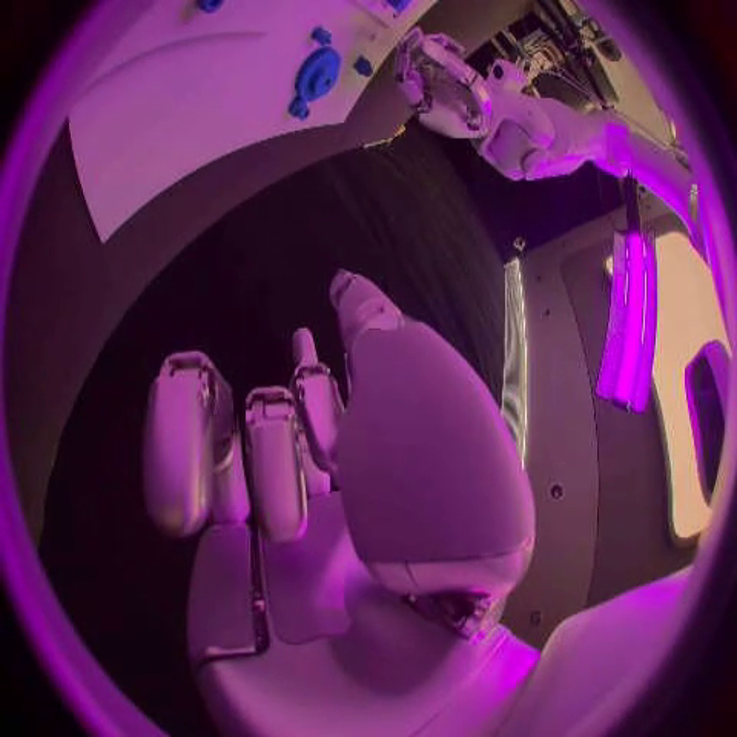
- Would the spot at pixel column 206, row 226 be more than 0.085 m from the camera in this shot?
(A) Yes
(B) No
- A
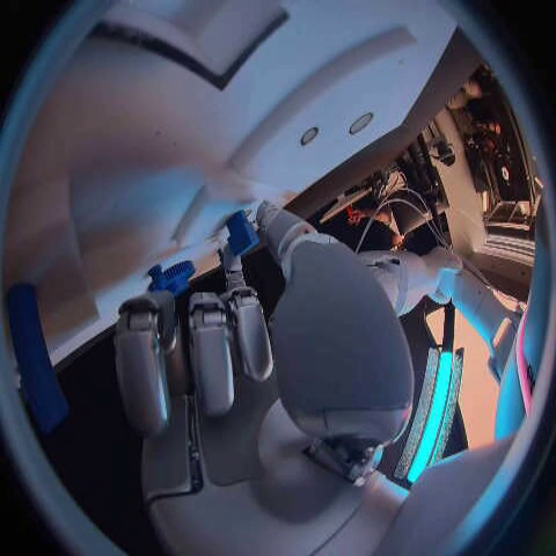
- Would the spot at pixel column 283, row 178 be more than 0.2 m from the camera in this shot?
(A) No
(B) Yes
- A
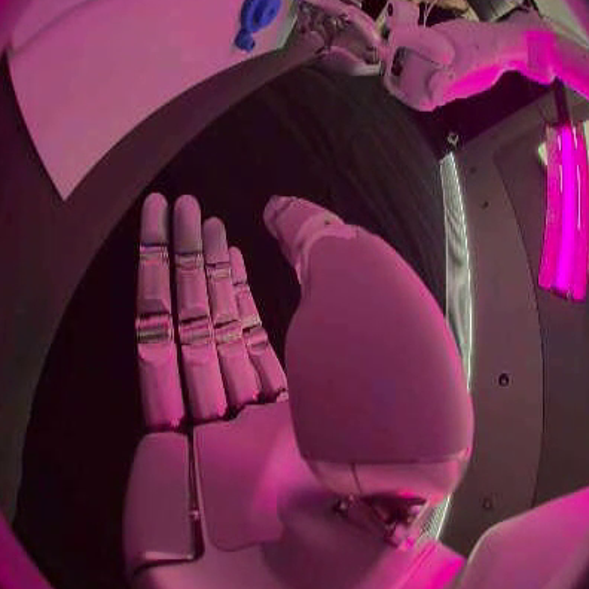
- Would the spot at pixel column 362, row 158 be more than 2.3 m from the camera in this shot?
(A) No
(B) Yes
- A
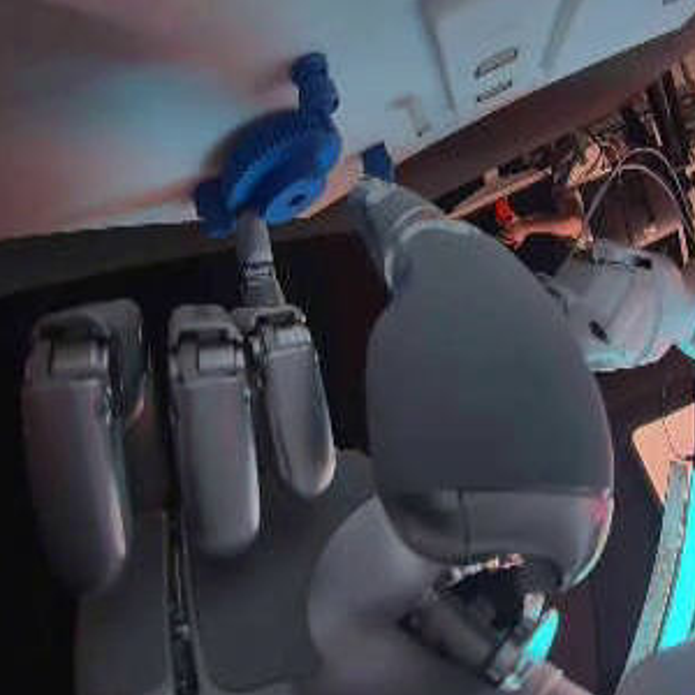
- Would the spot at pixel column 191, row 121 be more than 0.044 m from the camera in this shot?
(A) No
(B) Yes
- B
